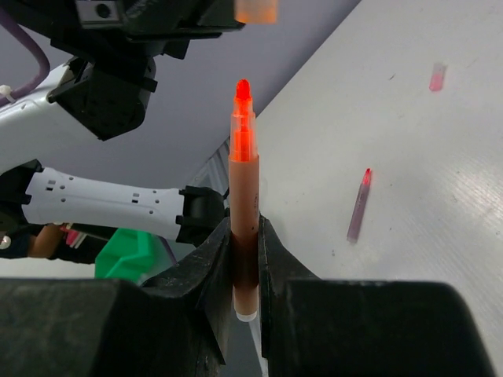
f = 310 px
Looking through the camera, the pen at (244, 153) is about 10 cm away.
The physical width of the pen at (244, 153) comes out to 1 cm.
